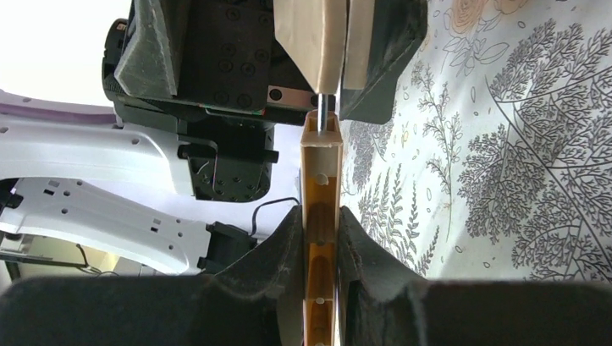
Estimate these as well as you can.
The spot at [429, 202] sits 20 cm from the camera.
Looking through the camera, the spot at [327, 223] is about 12 cm away.
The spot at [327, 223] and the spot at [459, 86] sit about 12 cm from each other.
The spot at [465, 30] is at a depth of 19 cm.
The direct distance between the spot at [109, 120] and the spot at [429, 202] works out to 25 cm.
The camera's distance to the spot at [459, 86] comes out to 19 cm.
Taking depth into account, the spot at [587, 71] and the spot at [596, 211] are 5 cm apart.
